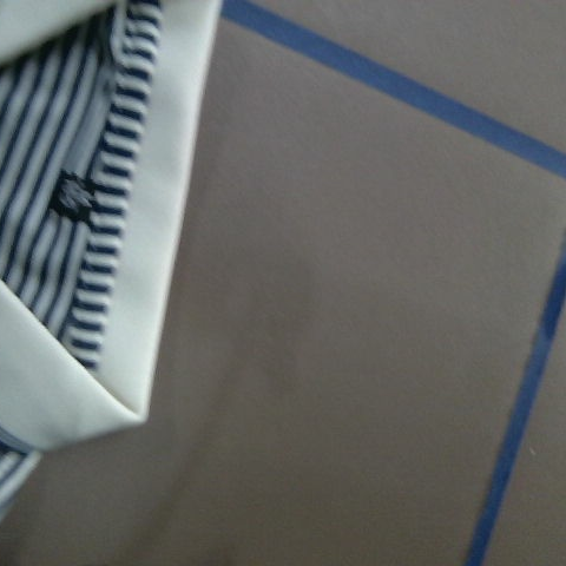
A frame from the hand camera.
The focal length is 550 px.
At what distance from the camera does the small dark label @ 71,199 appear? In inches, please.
Approximately 8.0 in
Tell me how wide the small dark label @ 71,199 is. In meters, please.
Approximately 0.014 m
